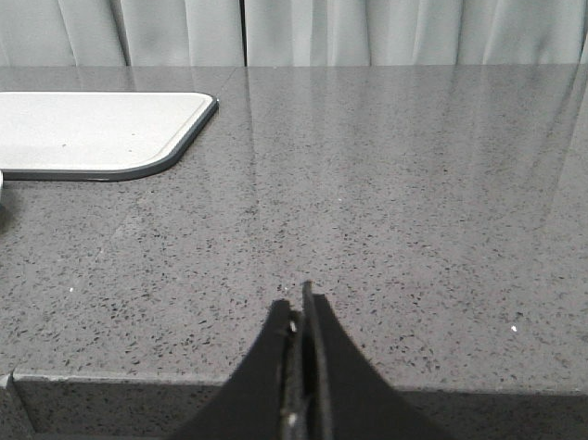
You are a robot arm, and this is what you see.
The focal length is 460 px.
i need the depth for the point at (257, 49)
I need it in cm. Depth: 73.6 cm.
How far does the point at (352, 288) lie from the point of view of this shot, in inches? The depth is 9.7 in.
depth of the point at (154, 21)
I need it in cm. Roughly 72.1 cm from the viewpoint.
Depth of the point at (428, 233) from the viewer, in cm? I'd say 29.3 cm.
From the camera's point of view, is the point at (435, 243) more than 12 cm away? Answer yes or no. yes
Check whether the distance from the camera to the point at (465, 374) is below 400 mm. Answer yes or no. yes
